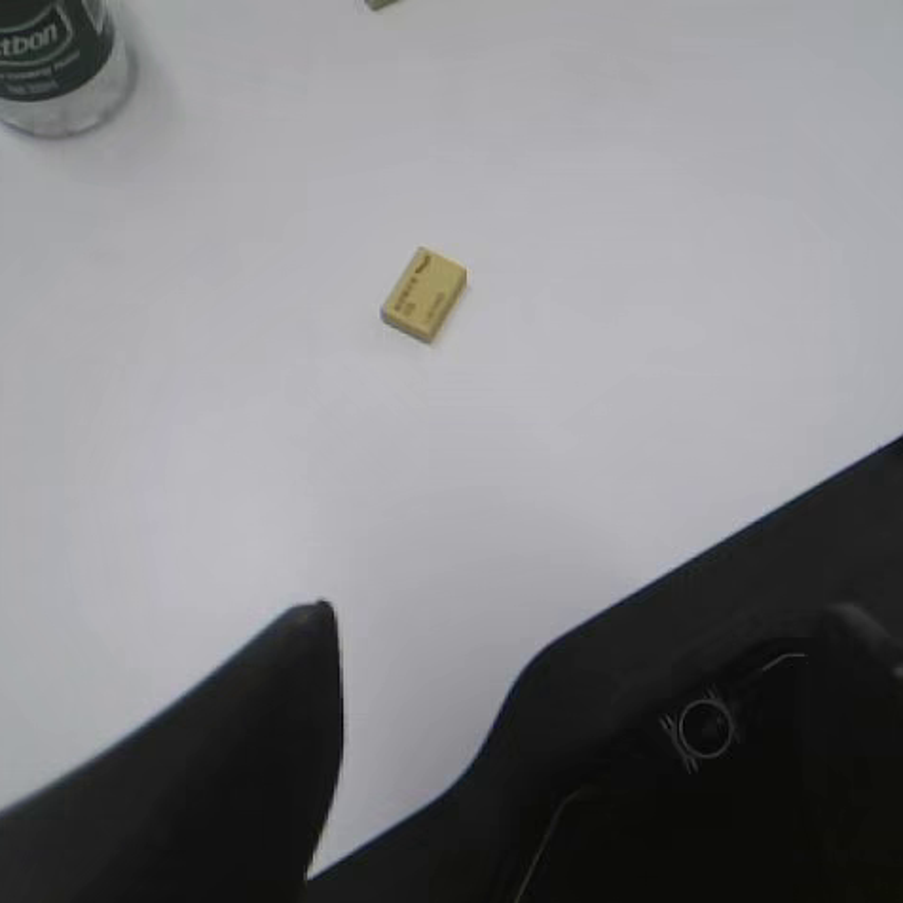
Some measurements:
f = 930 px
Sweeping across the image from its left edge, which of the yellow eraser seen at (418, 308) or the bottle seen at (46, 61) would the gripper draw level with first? the bottle
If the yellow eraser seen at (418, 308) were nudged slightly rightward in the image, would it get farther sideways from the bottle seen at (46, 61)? yes
